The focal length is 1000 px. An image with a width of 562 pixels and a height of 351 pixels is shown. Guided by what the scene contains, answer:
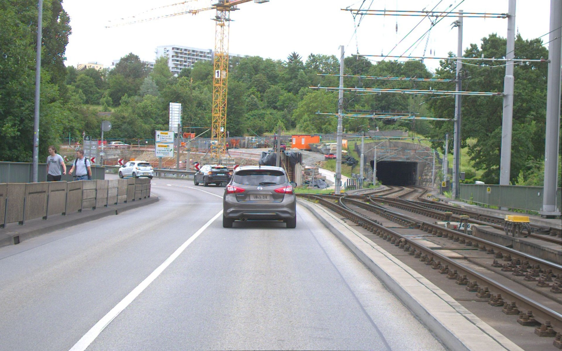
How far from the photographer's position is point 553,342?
9020 mm

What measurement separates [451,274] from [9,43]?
21565mm

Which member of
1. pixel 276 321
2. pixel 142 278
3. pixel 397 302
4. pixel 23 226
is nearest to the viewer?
pixel 276 321

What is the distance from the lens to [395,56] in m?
31.3

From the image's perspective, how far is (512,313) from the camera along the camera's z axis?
1047 cm

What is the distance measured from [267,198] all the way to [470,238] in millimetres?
4780

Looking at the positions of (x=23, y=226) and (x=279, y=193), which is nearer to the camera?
(x=23, y=226)

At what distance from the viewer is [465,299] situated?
11.8 meters

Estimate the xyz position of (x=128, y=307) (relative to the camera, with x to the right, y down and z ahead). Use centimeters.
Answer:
(-156, 139, 1033)

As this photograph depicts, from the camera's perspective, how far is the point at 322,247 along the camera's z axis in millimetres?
18607

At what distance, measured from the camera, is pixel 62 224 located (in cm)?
2140

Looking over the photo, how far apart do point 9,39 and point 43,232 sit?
14422 millimetres

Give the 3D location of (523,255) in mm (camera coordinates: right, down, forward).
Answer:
(4109, 1404, 16893)

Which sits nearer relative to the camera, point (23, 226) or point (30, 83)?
point (23, 226)

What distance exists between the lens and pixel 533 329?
968 cm

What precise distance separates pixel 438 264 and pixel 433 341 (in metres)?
7.09

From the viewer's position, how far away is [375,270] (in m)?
14.6

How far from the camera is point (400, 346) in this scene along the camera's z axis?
8459mm

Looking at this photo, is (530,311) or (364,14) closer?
(530,311)

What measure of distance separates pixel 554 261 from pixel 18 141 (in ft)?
64.3

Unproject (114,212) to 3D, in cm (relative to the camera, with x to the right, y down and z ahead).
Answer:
(-462, 113, 2801)

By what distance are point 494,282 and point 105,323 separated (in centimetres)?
660

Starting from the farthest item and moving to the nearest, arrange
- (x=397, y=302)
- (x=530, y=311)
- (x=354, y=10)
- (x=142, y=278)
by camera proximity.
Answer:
(x=354, y=10)
(x=142, y=278)
(x=397, y=302)
(x=530, y=311)
